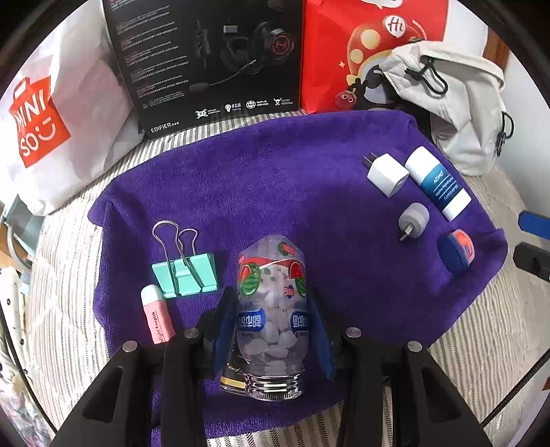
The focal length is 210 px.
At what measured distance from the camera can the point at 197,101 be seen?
0.204m

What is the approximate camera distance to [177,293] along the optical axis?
131 mm

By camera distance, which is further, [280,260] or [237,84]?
[237,84]

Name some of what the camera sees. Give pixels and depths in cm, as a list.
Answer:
- pink tube [158,319]: 11.6 cm
- towel [292,171]: 18.5 cm
- clip [185,271]: 12.7 cm
- bottle [271,303]: 9.0 cm

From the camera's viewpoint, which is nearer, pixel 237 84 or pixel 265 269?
pixel 265 269

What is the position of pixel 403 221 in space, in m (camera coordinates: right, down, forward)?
(0.105, -0.014, 0.145)

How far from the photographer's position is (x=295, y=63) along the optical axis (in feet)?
0.610

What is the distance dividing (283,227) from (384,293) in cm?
9.0

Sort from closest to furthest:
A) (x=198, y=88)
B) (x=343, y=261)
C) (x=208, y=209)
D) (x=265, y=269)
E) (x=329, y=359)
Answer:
(x=329, y=359) → (x=265, y=269) → (x=343, y=261) → (x=208, y=209) → (x=198, y=88)

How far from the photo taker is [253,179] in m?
0.181

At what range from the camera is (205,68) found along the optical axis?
17.0 centimetres

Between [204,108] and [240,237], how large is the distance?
18.2 centimetres

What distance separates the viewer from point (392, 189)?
0.525 feet

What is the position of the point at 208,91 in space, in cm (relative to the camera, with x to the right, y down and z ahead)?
(-7.4, -17.4, 19.7)

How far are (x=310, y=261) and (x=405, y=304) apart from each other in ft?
0.263

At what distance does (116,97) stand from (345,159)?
27.1 centimetres

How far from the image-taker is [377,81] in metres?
0.191

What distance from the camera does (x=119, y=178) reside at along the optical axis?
0.149 m
